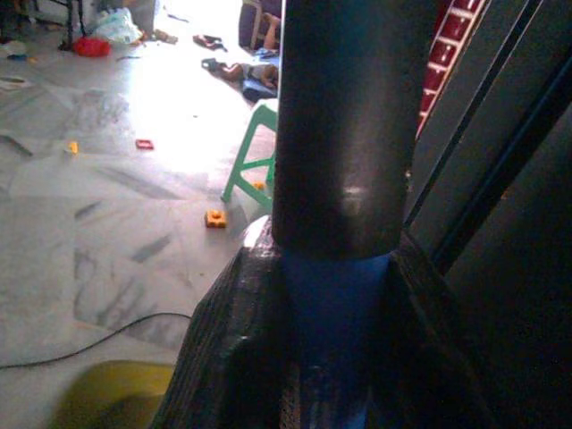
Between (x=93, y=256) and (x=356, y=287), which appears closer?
(x=356, y=287)

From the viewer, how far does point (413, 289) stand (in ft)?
0.21

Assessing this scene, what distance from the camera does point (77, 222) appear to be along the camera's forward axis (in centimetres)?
114.1

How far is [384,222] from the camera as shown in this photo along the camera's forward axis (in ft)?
0.20

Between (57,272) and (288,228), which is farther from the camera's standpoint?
(57,272)

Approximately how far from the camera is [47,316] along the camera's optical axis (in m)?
0.87

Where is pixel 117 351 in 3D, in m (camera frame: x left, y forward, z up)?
(0.396, 0.851, -0.332)

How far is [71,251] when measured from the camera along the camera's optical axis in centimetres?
104.1

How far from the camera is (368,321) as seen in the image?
6.9 cm

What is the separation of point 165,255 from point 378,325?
1.13m

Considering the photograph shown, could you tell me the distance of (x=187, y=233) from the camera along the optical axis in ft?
4.00

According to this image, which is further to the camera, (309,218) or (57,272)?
(57,272)

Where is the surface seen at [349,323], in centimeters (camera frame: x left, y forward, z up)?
(-1.2, 6.8, -2.1)

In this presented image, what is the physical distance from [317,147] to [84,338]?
98.2 centimetres

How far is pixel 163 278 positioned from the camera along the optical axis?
104.6 cm

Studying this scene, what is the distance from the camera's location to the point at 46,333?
843mm

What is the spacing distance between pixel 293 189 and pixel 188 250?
1.15 meters

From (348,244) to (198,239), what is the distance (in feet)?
3.91

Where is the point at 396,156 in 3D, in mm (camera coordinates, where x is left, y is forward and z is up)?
(-18, 60, 9)

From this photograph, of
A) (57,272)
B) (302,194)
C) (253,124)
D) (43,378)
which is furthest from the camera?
(253,124)

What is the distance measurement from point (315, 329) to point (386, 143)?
1.43 inches

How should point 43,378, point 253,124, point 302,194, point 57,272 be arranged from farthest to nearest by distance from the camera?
point 253,124 → point 57,272 → point 43,378 → point 302,194
